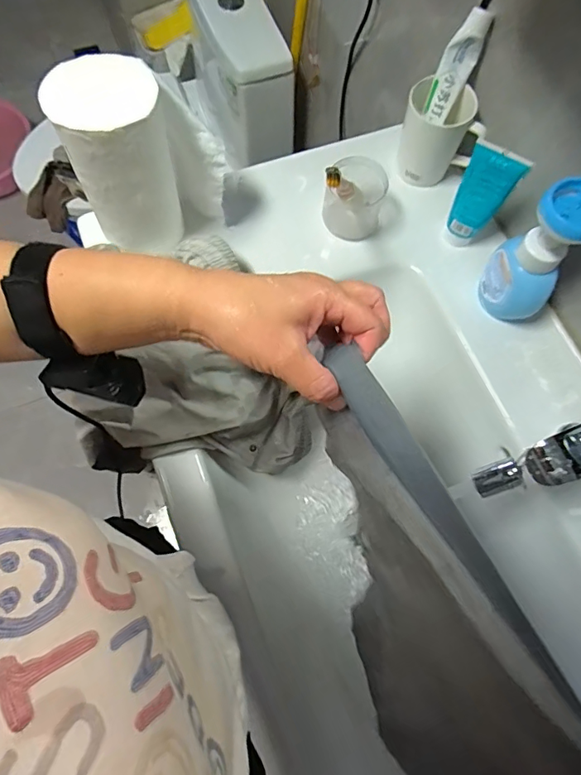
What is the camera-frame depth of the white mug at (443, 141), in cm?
61.7
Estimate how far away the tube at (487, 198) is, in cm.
56.6
